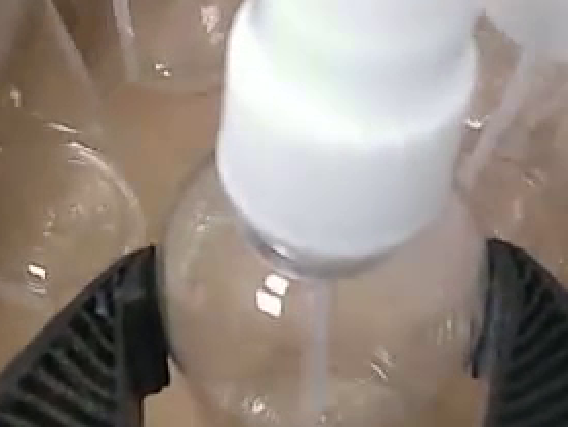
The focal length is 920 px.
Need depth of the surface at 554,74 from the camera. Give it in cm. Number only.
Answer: 15.5
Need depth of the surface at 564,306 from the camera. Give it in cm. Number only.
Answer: 11.6
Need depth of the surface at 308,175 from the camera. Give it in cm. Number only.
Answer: 8.5
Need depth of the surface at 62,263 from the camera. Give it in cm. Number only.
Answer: 22.4
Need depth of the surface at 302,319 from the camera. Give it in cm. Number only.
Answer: 11.2
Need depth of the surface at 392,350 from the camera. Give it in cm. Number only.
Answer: 11.7
